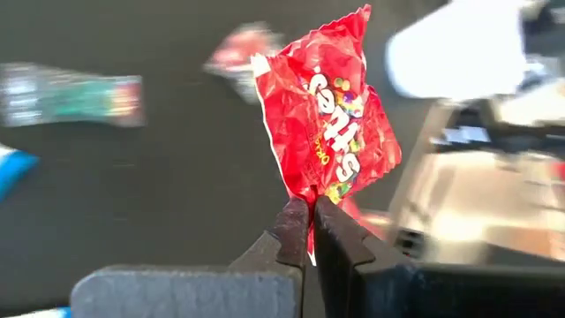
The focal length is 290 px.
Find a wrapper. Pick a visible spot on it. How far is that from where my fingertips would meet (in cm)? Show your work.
Where the fingertips would meet: pixel (310, 211), depth ≈ 11.0 cm
Wrapper: pixel (336, 149), depth ≈ 11.7 cm
Ahead = object depth - fingertip depth = 11.7 - 11.0 = 0.7 cm
Right of the fingertips ≈ 1.1 cm
Down from the fingertips ≈ -2.4 cm
Straight-line distance = √(ahead² + right² + down²) = √(0.7² + 1.1² + (-2.4)²) = 2.7 cm
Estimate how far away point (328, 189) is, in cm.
11.6
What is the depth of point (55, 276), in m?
0.189
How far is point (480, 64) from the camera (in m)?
0.378
